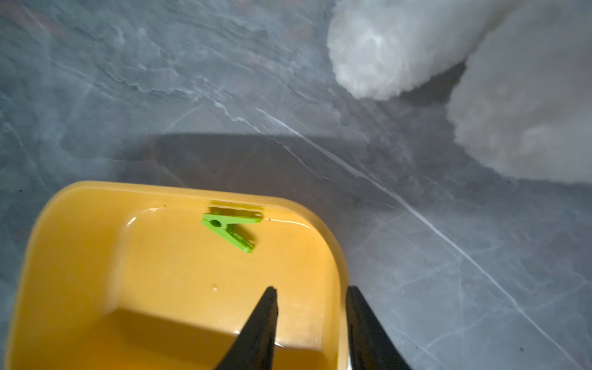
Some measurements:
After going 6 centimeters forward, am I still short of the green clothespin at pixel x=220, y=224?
yes
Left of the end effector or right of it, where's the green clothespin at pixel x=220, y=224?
Should be left.
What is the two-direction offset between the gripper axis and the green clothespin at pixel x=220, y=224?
Go 7.6 centimeters to the left and 2.8 centimeters down.
